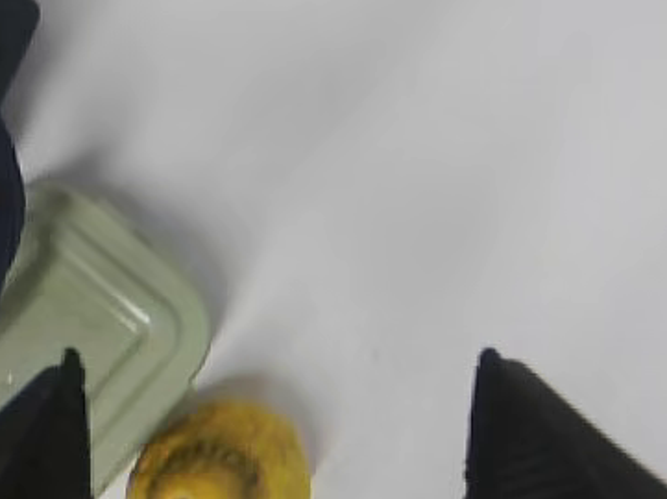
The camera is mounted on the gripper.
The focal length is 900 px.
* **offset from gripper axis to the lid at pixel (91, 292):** Left by 0.069m / down by 0.090m.
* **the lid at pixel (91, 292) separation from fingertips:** 0.234m.
